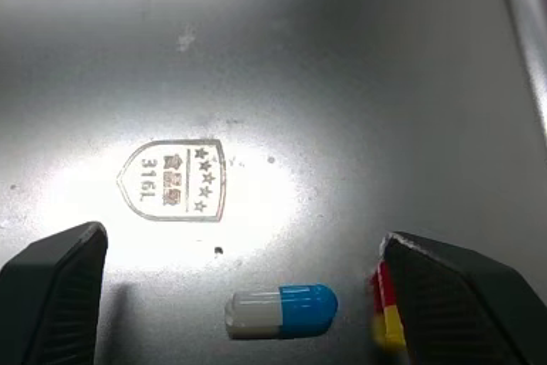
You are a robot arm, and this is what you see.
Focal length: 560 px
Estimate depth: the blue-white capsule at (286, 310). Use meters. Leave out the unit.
0.110
